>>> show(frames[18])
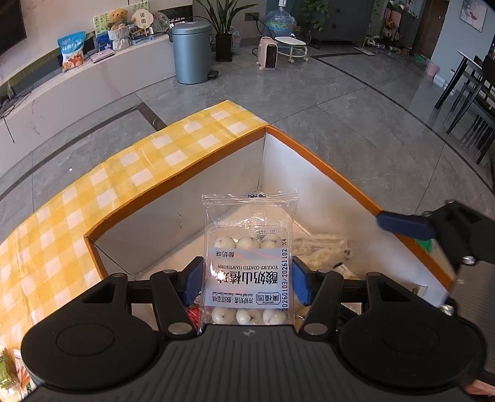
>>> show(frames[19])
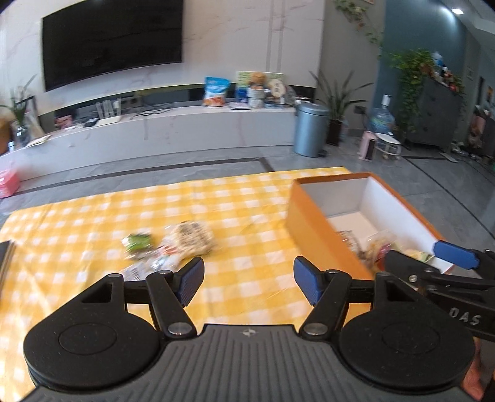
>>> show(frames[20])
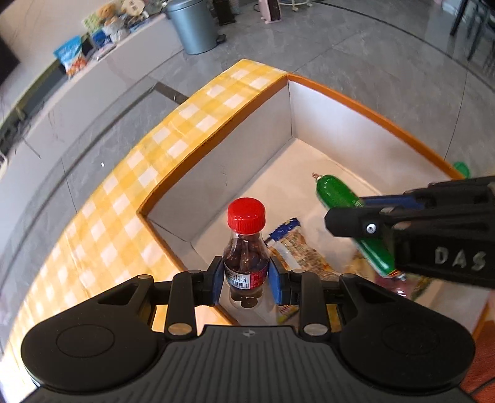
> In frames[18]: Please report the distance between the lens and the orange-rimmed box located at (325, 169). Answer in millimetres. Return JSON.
{"answer_mm": 218}
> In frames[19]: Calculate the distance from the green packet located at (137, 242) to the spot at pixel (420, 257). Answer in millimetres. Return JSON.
{"answer_mm": 513}
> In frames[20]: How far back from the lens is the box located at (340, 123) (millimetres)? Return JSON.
{"answer_mm": 229}
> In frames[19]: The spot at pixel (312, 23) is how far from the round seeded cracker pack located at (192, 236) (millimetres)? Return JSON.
{"answer_mm": 2051}
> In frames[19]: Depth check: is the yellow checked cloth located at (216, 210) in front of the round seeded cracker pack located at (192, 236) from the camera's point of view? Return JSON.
{"answer": false}
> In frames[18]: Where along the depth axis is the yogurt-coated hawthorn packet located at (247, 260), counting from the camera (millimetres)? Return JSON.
{"answer_mm": 135}
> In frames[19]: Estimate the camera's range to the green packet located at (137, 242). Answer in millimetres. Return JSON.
{"answer_mm": 381}
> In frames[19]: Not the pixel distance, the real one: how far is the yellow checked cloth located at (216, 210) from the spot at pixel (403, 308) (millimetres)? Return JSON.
{"answer_mm": 470}
